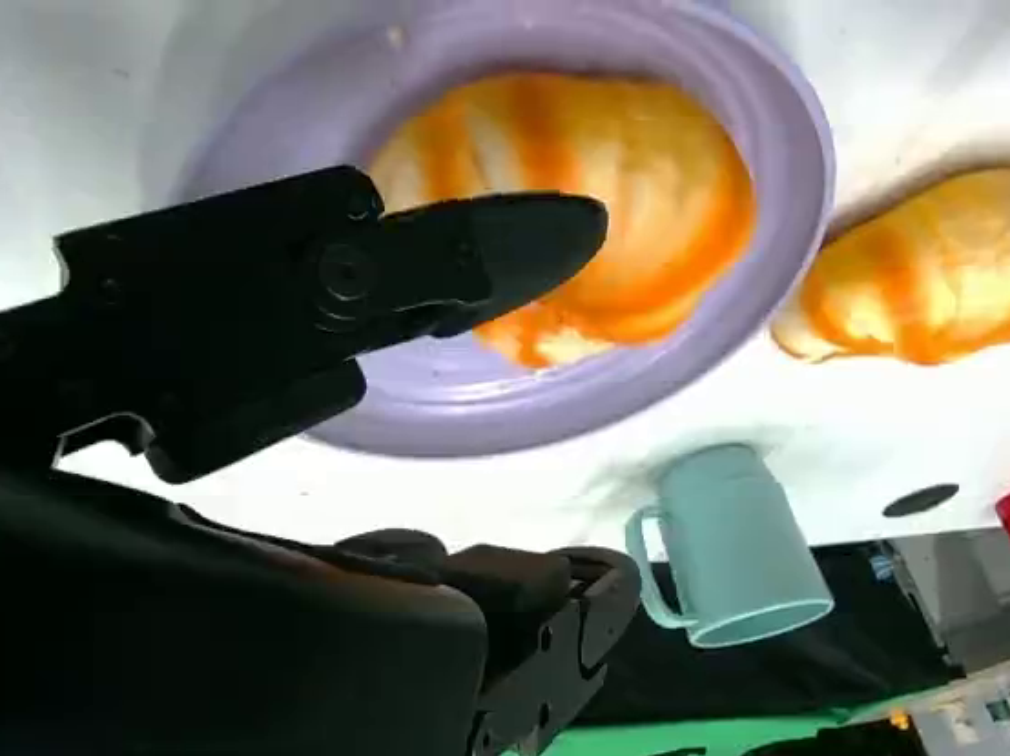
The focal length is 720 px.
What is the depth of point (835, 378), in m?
0.359
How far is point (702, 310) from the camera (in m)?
0.267
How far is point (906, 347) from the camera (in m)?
0.266
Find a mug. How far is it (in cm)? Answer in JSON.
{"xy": [746, 574], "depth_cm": 36.7}
